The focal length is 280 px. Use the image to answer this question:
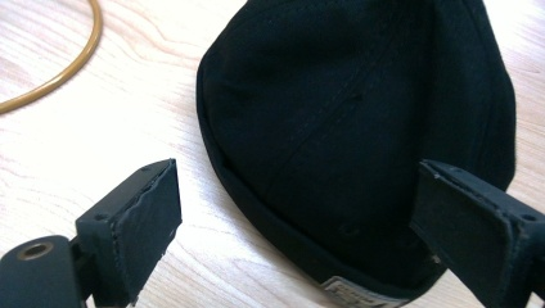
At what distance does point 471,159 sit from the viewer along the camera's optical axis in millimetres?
91

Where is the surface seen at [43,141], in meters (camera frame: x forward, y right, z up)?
(0.161, -0.133, 0.007)

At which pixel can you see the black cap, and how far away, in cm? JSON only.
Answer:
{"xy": [360, 128], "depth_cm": 11.4}

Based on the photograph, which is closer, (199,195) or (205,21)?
(199,195)

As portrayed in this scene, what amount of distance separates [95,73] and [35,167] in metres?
0.07

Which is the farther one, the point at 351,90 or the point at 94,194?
the point at 94,194

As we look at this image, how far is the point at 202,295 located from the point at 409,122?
0.12 meters

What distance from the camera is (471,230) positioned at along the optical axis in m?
0.07

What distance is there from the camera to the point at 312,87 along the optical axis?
0.393 feet

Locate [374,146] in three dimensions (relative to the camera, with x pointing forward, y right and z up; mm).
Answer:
(113, 41, 3)

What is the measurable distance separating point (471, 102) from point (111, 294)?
125 mm

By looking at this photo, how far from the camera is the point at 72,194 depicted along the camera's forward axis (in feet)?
0.49

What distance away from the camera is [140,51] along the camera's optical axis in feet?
0.66

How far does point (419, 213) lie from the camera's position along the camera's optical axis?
90 millimetres

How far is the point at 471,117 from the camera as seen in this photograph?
10.1 centimetres

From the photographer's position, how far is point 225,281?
0.470ft

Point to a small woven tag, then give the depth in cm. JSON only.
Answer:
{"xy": [347, 291], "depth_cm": 13.3}

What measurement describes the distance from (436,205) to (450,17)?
0.07m

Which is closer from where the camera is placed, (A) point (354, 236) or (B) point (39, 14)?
(A) point (354, 236)
